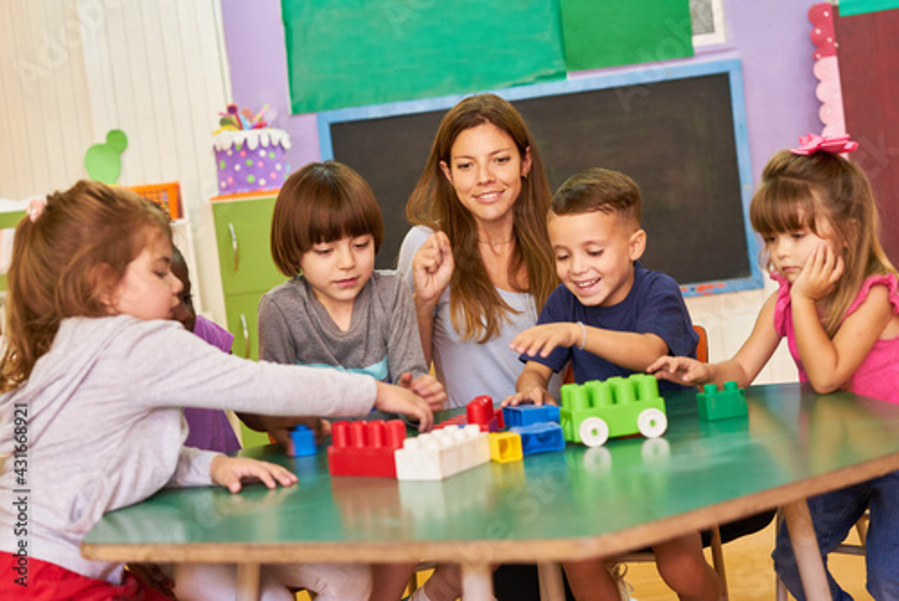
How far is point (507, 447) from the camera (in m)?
1.301
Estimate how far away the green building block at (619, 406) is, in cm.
136.9
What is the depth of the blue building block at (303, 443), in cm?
155.3
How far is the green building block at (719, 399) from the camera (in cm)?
145.0
